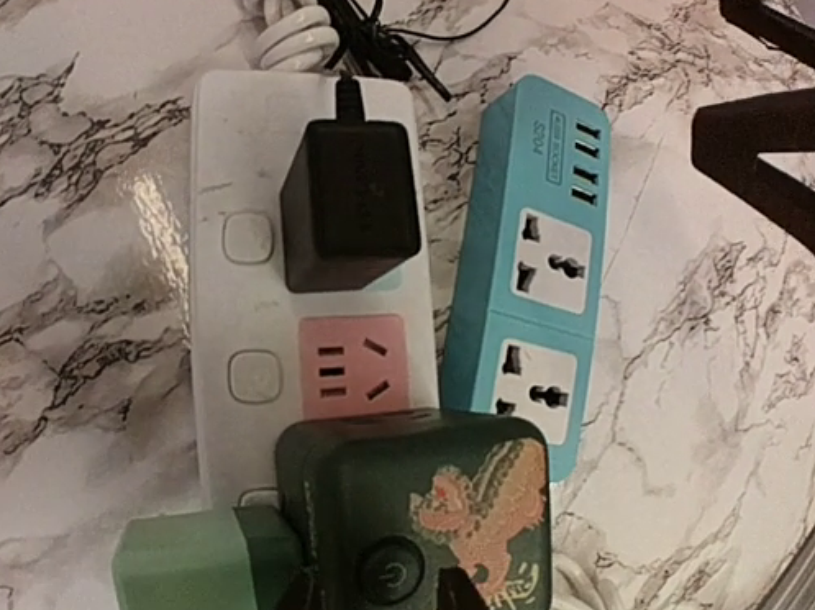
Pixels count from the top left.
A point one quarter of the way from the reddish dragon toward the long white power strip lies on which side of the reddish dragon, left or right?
left
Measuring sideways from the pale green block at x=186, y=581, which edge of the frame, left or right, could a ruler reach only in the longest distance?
right
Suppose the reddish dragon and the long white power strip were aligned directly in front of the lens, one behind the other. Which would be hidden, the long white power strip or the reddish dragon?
the long white power strip
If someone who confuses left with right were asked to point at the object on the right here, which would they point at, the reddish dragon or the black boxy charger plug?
the black boxy charger plug
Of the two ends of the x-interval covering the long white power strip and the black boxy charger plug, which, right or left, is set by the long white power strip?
left
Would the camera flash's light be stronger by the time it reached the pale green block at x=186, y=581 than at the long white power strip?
yes
